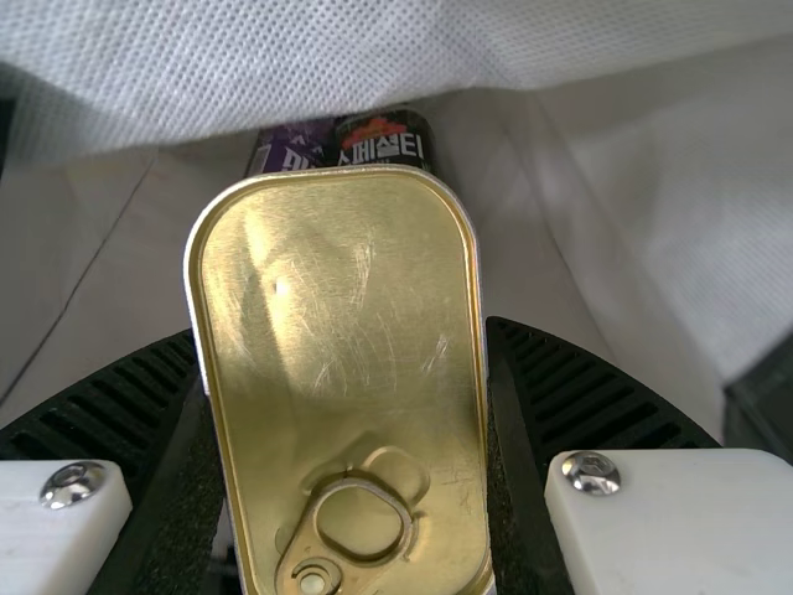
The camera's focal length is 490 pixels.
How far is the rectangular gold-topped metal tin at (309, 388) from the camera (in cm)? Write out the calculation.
Actual size ≈ 5.3 cm
Edge pixels: (209, 396), (486, 374)
Size in the image = sqrt((486 - 209)^2 + (396 - 374)^2) = 278 px
Distance from the camera = focal length * actual size / size in the image = 490 * 5.3 / 278 = 9.3 cm
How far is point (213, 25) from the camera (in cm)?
8.1
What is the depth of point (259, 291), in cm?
9.1
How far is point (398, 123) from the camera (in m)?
0.27
